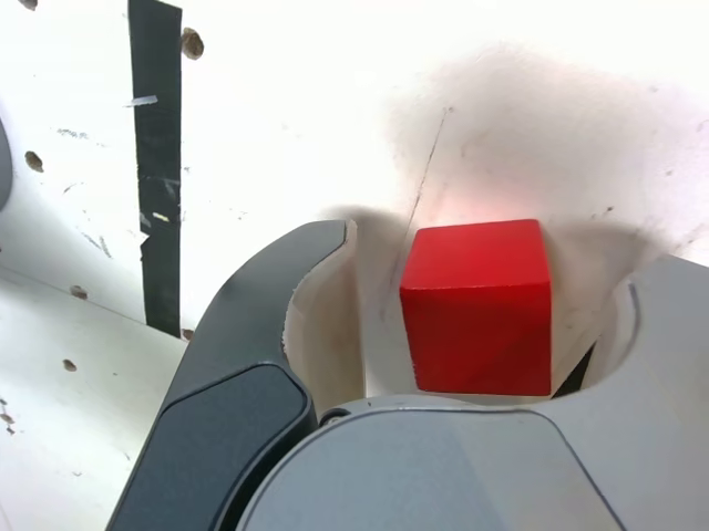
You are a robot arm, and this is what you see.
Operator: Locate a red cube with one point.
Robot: column 478, row 305
